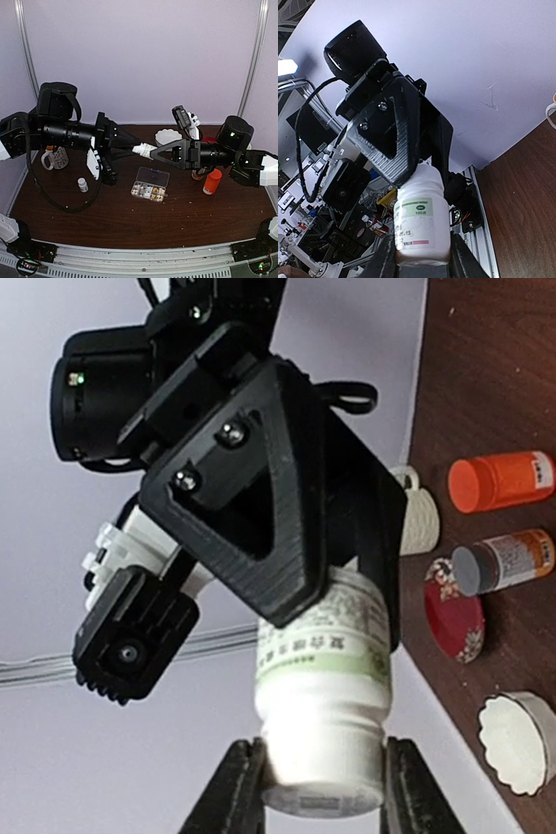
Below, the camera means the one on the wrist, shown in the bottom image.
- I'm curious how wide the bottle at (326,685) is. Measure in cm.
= 2.8
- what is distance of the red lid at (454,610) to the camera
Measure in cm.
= 68.9
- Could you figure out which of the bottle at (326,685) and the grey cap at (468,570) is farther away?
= grey cap
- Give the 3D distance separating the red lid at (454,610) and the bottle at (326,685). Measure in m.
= 0.641
